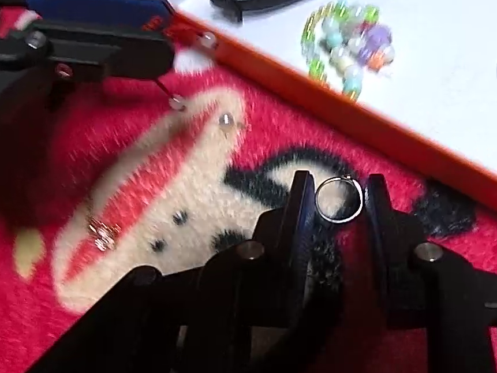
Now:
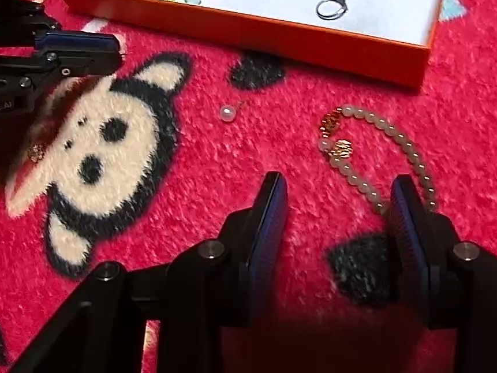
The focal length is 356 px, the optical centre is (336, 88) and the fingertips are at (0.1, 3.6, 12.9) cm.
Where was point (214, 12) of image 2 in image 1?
[400, 130]
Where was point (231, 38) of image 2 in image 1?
[417, 163]
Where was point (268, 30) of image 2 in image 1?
[474, 177]
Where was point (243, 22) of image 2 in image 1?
[445, 158]
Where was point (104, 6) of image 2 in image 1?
[212, 39]
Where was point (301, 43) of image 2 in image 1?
out of view
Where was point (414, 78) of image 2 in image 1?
out of view
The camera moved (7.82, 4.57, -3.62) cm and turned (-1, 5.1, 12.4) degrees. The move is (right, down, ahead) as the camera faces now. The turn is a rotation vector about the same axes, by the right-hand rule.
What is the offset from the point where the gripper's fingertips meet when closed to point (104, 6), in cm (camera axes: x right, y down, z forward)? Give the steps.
Same point in image 1: (212, 39)
Lens distortion: too large to triangulate
Estimated depth ≈ 19.5 cm
Right of the camera ≈ -15.4 cm
Down from the camera ≈ -5.4 cm
From the fingertips = (right, down, depth) - fingertips = (-15.4, -5.4, 19.5) - (0.1, 3.6, 12.9) = (-15.5, -9.0, 6.6) cm
Would the fingertips close on that exact spot? no
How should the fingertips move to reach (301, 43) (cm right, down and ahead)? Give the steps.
Same point in image 1: out of view, so can't triangulate
Estimated depth ≈ 15.4 cm
Right of the camera = (x - centre x) · depth / focal length = (301 - 336) · 15.4 / 356 = -1.5 cm
Down from the camera = (y - centre y) · depth / focal length = (43 - 88) · 15.4 / 356 = -1.9 cm
From the fingertips = (right, down, depth) - fingertips = (-1.5, -1.9, 15.4) - (0.1, 3.6, 12.9) = (-1.6, -5.5, 2.5) cm
Would the fingertips close on that exact spot? no
